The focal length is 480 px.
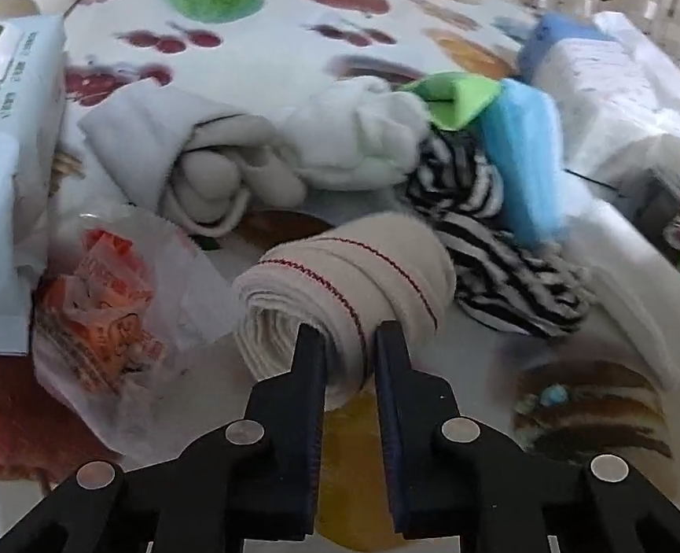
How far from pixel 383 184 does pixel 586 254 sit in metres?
0.109

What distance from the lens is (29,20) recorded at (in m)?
0.166

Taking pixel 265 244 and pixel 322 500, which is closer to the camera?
pixel 322 500

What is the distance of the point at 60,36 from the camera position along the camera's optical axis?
0.585ft

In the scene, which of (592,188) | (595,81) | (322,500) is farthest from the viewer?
(592,188)

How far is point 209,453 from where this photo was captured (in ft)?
0.252

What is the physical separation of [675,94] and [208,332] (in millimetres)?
303

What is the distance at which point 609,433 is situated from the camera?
17.9 cm

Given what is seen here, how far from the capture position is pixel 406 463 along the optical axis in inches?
3.11

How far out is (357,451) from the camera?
15.6 centimetres

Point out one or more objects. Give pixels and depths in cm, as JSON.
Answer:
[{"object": "striped black-and-white cloth", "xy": [487, 228], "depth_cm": 19.0}, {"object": "blue face mask", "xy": [527, 157], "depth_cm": 21.5}, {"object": "snack wrapper", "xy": [101, 315], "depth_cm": 12.8}]

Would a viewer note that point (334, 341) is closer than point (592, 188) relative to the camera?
Yes

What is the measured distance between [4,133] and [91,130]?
0.054m

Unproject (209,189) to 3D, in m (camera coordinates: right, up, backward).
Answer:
(-0.047, 0.031, -0.168)

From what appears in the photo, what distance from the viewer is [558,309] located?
0.185 meters

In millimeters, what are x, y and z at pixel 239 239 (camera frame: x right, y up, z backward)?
(-41, 15, -197)

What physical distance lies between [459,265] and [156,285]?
117mm

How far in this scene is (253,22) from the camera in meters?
0.312
